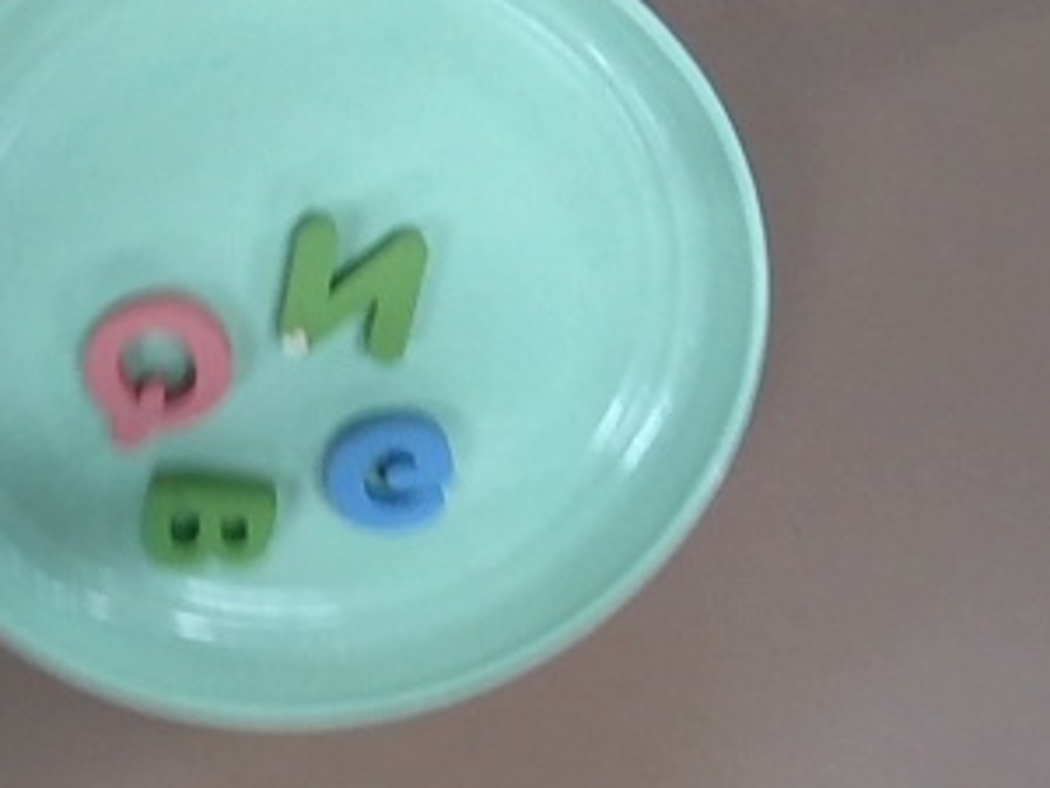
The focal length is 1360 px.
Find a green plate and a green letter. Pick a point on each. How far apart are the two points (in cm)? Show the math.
Green plate: at (376, 61), depth ≈ 28.3 cm
Green letter: at (323, 295), depth ≈ 30.4 cm
Difference across the image ≈ 4.9 cm
Depth difference = 30.4 - 28.3 = 2.1 cm
Total distance = √(difference across the image² + depth difference²) = √(4.9² + 2.1²) = 5.3 cm
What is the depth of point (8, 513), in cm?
31.2
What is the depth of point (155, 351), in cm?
30.8
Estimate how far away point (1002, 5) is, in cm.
30.1
